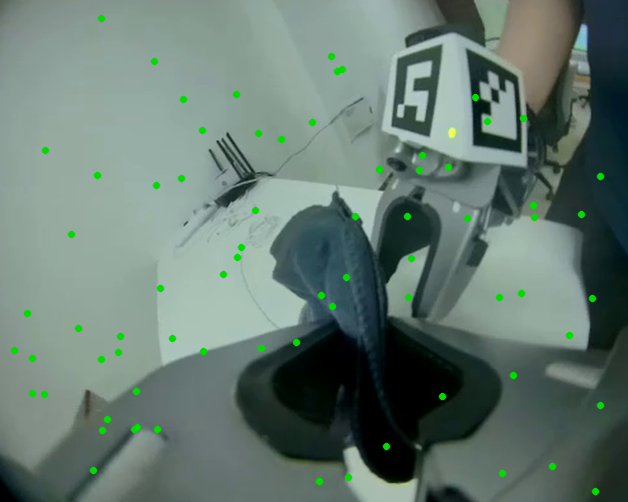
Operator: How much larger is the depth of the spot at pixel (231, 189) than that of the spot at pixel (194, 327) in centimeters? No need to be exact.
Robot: 32
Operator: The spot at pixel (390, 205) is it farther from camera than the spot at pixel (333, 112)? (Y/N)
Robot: N
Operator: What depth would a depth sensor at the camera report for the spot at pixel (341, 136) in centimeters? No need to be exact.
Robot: 103
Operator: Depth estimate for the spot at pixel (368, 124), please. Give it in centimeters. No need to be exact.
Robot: 109
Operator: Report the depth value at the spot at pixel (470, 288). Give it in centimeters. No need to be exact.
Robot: 18
